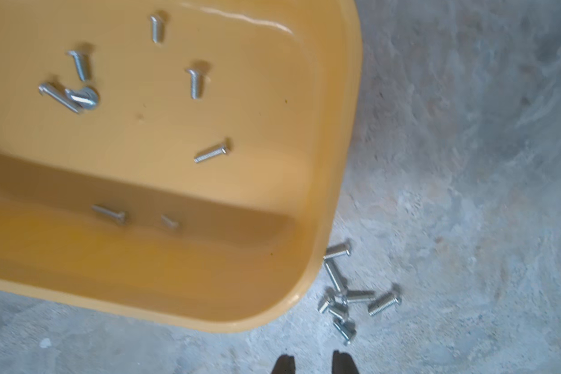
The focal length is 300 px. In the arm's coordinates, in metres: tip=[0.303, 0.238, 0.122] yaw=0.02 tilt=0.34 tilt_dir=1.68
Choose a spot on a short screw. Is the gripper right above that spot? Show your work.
Short screw: at (345, 329)
Going straight down, the gripper lands at: (320, 254)
Gap right in the image ≈ 0.018 m
Gap up in the image ≈ -0.051 m
Image right, in the arm's axes = (cos(yaw), sin(yaw)) = (cos(0.02), sin(0.02)) = (1.000, 0.020)
Image up, in the arm's axes = (-sin(yaw), cos(yaw)) = (-0.020, 1.000)
Move = gap right · image right + gap up · image up = 0.018 · (1.000, 0.020) + (-0.051) · (-0.020, 1.000) = (0.019, -0.051) m
Target = tip + move = (0.303, 0.238) + (0.019, -0.051) = (0.322, 0.187) m
Distance to move = √(0.019² + (-0.051)²) = 0.054 m
Lined up (within 0.02 m)? 0.054 ≥ 0.02, so no
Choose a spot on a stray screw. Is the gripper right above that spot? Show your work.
Stray screw: at (219, 149)
Going straight down, the gripper lands at: (320, 254)
Gap right in the image ≈ -0.064 m
Gap up in the image ≈ 0.063 m
Image right, in the arm's axes = (cos(yaw), sin(yaw)) = (cos(0.02), sin(0.02)) = (1.000, 0.020)
Image up, in the arm's axes = (-sin(yaw), cos(yaw)) = (-0.020, 1.000)
Move = gap right · image right + gap up · image up = -0.064 · (1.000, 0.020) + 0.063 · (-0.020, 1.000) = (-0.065, 0.062) m
Target = tip + move = (0.303, 0.238) + (-0.065, 0.062) = (0.238, 0.300) m
Distance to move = √((-0.065)² + 0.062²) = 0.090 m
Lined up (within 0.02 m)? 0.090 ≥ 0.02, so no
